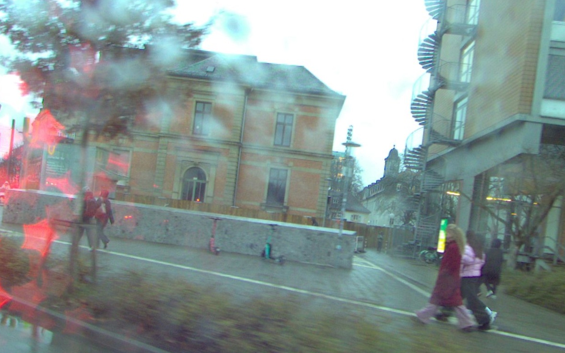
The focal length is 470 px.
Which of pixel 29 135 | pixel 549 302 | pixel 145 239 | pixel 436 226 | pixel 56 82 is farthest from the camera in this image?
pixel 436 226

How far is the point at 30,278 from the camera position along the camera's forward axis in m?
7.81

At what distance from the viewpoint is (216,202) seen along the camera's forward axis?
35.0 meters

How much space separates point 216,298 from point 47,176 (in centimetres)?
2488

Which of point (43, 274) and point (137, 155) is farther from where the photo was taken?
point (137, 155)

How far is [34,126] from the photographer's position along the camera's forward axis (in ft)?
68.4

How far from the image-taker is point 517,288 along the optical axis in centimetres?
1557

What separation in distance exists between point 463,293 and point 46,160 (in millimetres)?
26093

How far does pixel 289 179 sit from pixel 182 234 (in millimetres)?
18697

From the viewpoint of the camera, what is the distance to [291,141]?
3620 cm

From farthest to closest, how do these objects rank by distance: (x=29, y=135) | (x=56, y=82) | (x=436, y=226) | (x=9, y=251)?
(x=436, y=226) > (x=29, y=135) > (x=9, y=251) > (x=56, y=82)

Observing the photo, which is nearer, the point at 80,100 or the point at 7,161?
the point at 80,100

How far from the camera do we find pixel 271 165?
35941mm

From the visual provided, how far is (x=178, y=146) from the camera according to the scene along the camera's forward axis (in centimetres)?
3551

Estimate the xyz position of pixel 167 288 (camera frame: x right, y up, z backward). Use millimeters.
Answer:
(-1505, -1399, -5974)

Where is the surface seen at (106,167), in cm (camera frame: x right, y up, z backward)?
(-1063, 53, -2824)

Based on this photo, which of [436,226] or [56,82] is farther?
[436,226]

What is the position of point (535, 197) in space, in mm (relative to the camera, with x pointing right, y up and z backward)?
(11249, -949, -21599)

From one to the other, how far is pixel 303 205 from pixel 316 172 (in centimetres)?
258

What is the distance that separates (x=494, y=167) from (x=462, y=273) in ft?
55.3

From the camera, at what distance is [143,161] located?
36222 millimetres

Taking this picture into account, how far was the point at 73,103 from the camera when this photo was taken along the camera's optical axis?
23.3ft

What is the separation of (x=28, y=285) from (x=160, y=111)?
11.4ft
